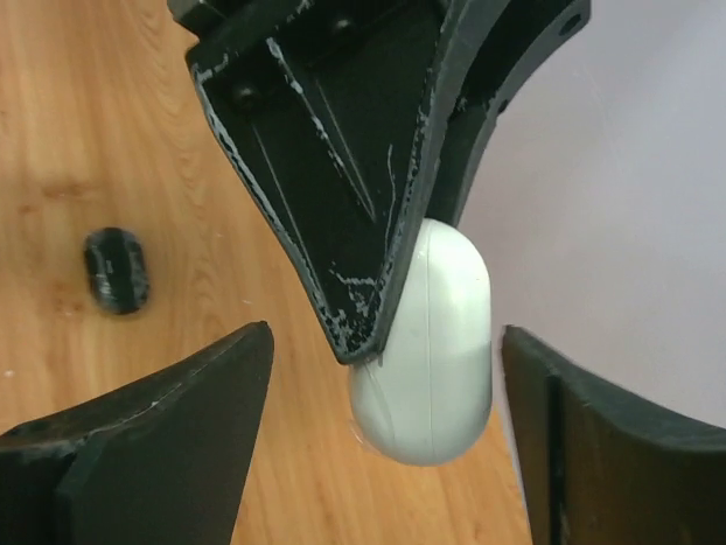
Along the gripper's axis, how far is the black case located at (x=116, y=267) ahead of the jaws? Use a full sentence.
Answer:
For the fingertips to be even with the black case located at (x=116, y=267), the arm must advance 6.0 in.
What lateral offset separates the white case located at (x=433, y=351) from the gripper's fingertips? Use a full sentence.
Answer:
Lining my fingers up with the white case located at (x=433, y=351) takes a sideways move of 0.5 in right.
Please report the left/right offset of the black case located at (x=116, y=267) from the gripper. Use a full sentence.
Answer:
Measured left/right from the fingertips, the black case located at (x=116, y=267) sits 8.0 in left.
